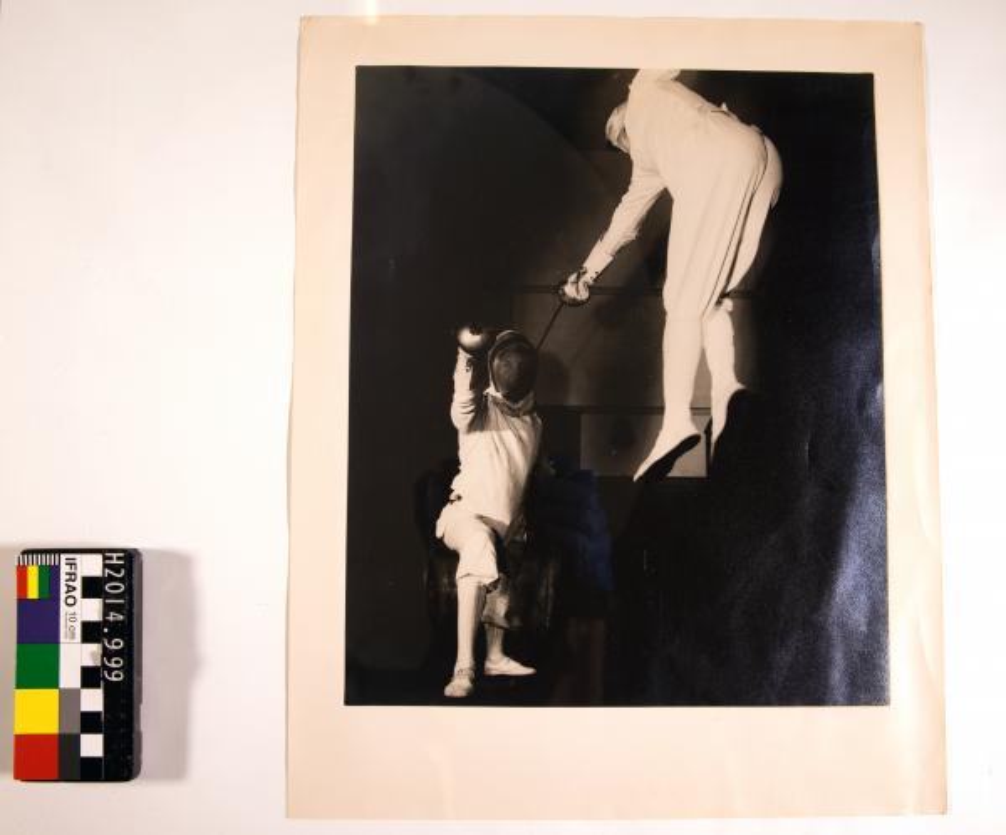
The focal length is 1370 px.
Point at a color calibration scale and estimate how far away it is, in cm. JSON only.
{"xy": [77, 666], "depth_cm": 60.4}
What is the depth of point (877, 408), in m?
0.631
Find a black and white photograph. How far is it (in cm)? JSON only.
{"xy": [616, 388], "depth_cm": 62.6}
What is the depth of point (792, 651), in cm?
62.2
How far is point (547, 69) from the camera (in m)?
0.635
